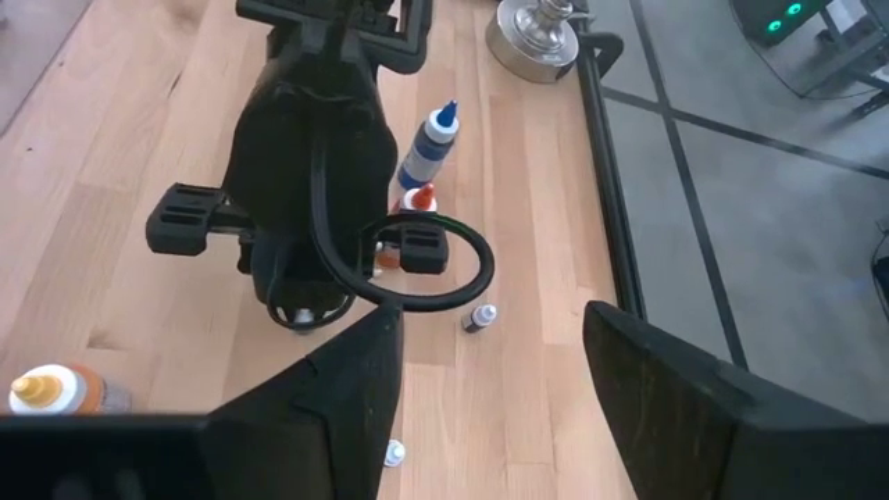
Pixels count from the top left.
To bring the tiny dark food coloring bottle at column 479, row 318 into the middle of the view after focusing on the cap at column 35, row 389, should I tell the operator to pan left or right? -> right
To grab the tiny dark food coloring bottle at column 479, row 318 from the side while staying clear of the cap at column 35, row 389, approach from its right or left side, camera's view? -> right
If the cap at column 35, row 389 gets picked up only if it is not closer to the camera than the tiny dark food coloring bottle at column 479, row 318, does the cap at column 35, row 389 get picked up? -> no
